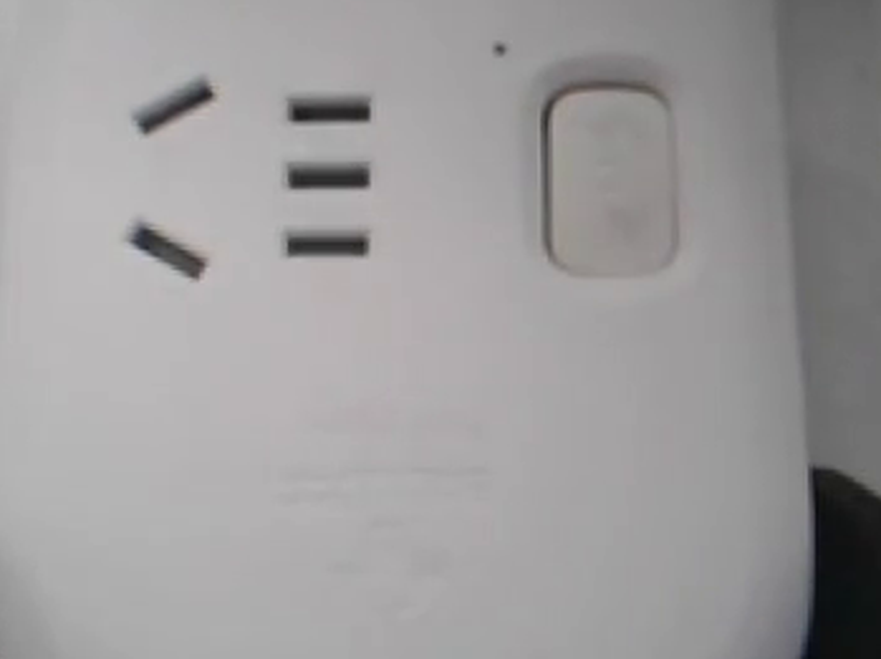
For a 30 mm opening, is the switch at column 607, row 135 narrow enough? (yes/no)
Yes
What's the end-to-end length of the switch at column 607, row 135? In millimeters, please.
~17 mm
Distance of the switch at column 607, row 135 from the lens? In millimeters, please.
~111 mm
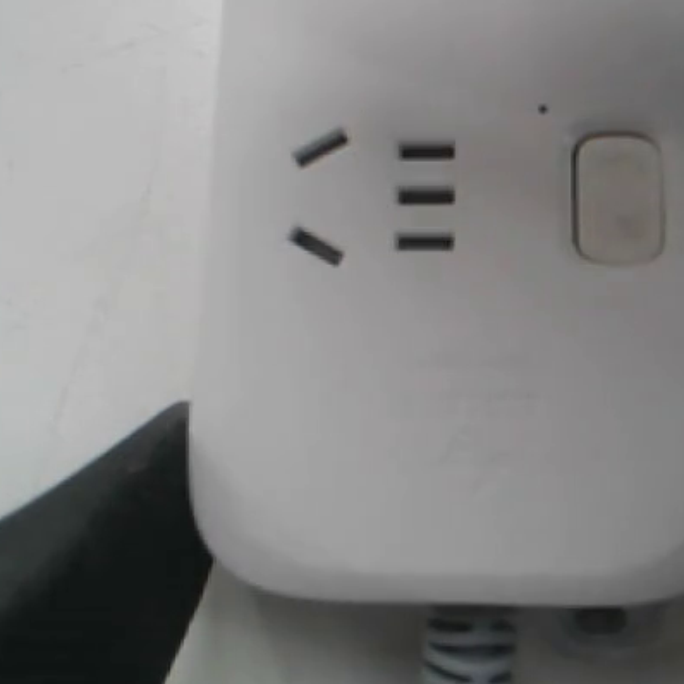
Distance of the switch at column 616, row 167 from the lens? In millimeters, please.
~111 mm
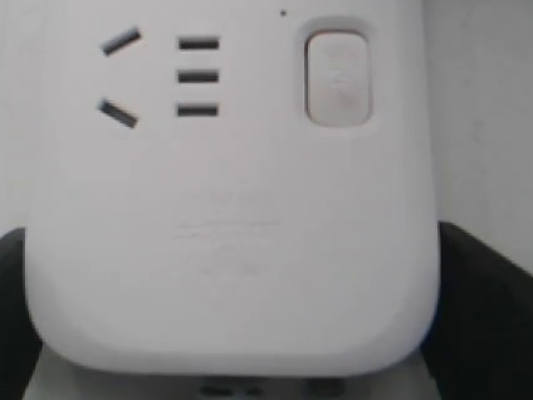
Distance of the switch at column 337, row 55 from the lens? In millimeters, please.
~111 mm
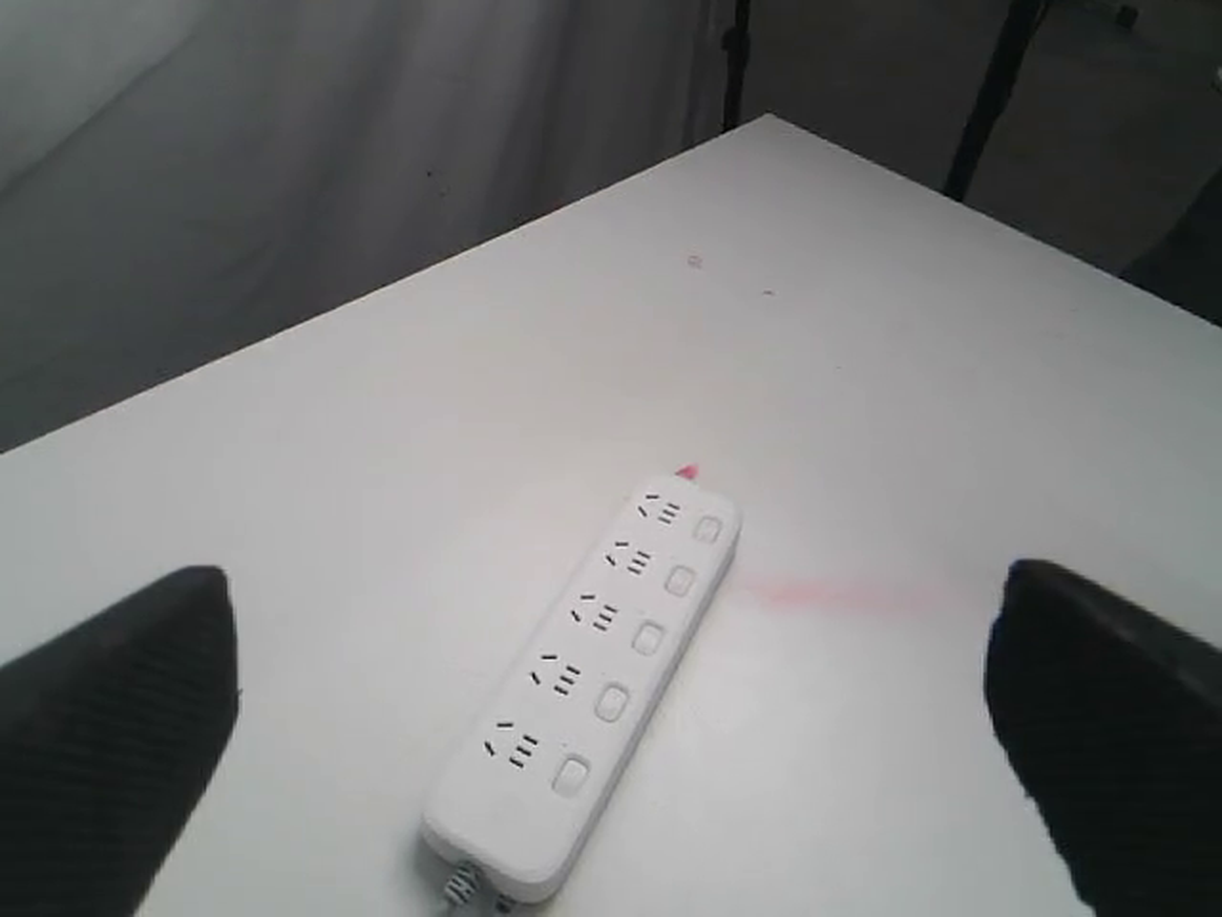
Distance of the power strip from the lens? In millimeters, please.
~432 mm
